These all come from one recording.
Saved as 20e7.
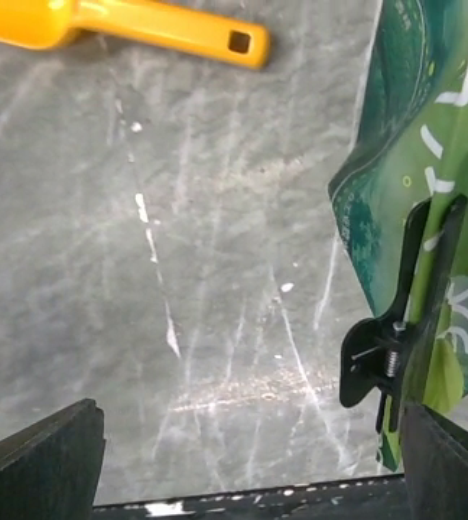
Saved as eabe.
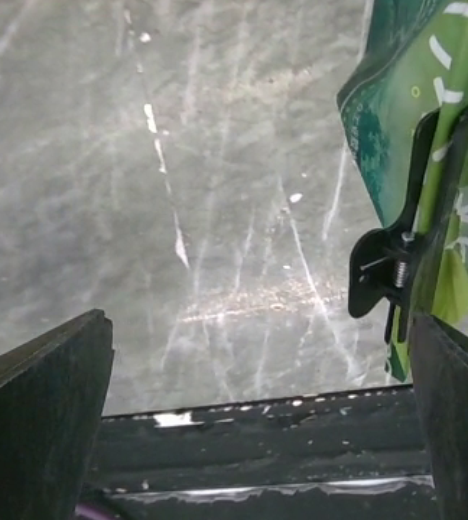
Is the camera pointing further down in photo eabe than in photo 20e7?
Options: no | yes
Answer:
yes
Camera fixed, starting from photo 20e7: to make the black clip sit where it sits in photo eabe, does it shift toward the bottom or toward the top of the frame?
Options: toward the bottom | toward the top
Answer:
toward the top
